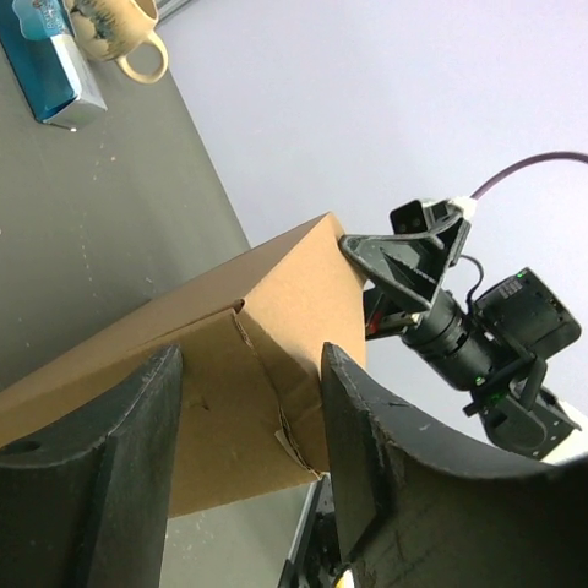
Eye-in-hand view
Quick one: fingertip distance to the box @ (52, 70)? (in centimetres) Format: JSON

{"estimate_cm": 34.9}

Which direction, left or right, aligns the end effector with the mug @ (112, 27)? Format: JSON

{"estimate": "left"}

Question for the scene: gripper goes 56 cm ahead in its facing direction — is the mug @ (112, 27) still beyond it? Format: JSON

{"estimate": false}

